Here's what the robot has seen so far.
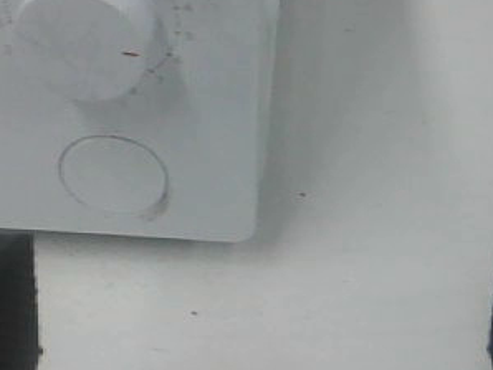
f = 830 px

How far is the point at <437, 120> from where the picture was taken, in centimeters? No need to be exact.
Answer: 37 cm
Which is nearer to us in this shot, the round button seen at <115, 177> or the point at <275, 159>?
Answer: the round button seen at <115, 177>
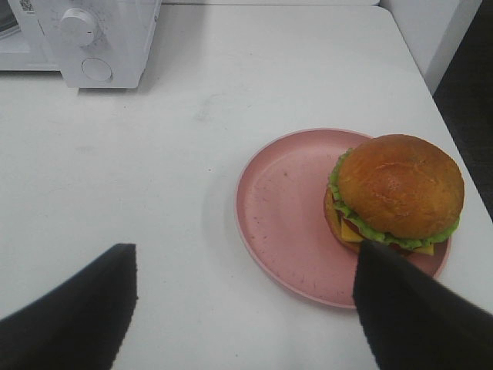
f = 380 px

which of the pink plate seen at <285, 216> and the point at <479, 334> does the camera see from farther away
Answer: the pink plate seen at <285, 216>
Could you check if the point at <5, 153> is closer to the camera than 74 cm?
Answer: yes
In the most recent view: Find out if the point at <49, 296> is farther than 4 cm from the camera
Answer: yes
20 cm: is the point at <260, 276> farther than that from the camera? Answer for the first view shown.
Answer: yes
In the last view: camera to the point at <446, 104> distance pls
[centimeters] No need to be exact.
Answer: 166 cm
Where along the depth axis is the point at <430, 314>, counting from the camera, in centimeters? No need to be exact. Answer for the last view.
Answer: 8 cm
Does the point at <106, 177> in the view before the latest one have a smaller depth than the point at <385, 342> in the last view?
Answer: no
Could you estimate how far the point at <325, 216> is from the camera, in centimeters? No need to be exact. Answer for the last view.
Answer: 39 cm
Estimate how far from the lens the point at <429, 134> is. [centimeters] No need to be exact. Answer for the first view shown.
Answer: 36 cm
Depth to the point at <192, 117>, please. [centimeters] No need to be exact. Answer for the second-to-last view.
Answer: 25 cm
